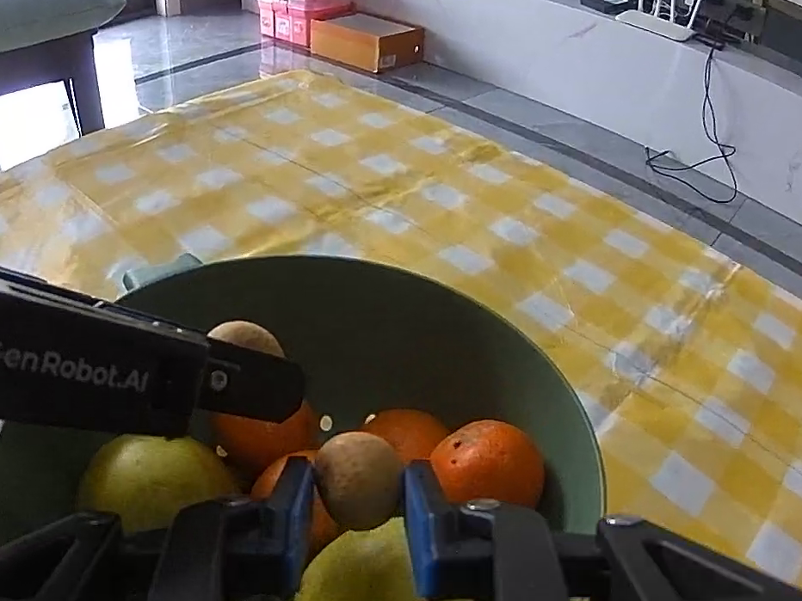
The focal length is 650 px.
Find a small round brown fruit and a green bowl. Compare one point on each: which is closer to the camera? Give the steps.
Small round brown fruit: pixel (358, 466), depth ≈ 14.0 cm
Green bowl: pixel (448, 358), depth ≈ 25.7 cm
Depths: 14.0 < 25.7
Closer: small round brown fruit
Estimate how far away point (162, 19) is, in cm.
233.7
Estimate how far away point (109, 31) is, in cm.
224.3
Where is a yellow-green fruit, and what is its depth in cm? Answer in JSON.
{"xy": [358, 586], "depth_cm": 17.9}
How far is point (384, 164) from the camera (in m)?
0.501
